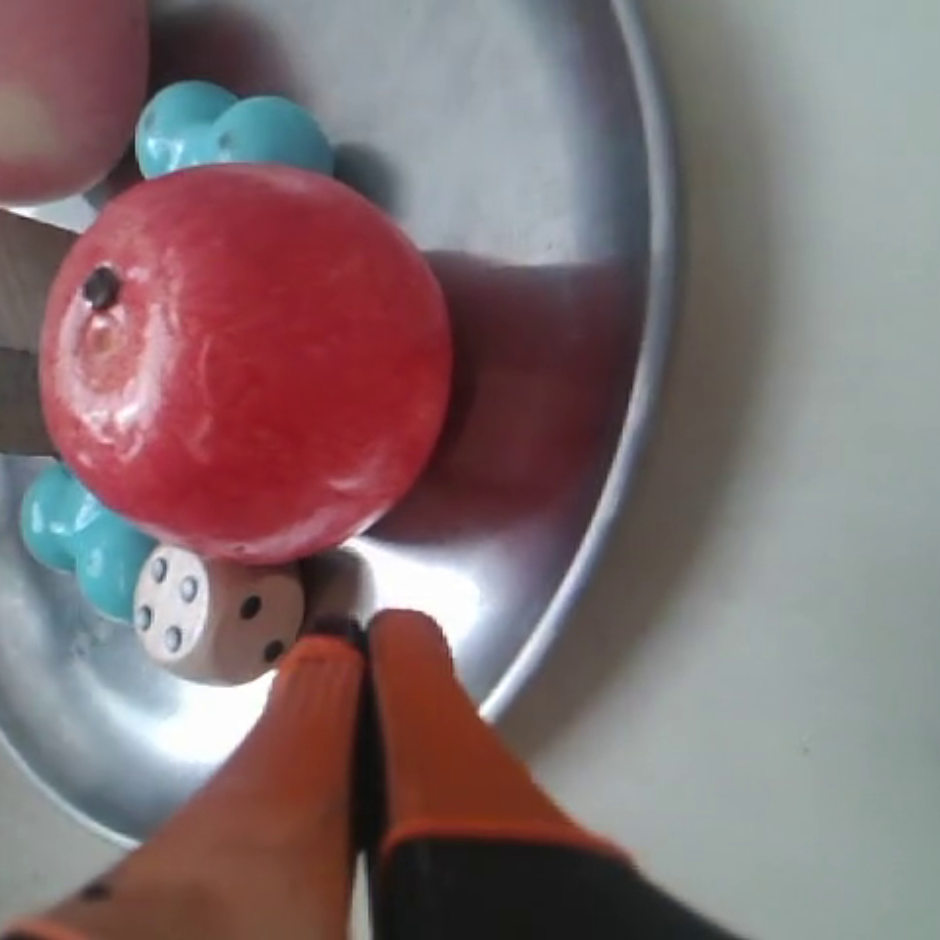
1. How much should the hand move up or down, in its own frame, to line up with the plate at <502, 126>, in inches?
up 2.4 inches
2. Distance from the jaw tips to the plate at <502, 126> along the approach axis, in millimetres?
119 millimetres
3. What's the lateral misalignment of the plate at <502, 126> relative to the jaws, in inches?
right 1.2 inches
